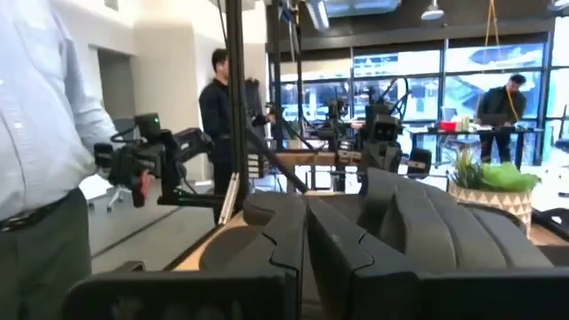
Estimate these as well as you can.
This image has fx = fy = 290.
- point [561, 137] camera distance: 358.5 centimetres
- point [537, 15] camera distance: 361.8 centimetres
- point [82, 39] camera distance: 348.4 centimetres
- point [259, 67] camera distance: 386.6 centimetres
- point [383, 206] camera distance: 22.2 centimetres
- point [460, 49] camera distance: 386.2 centimetres
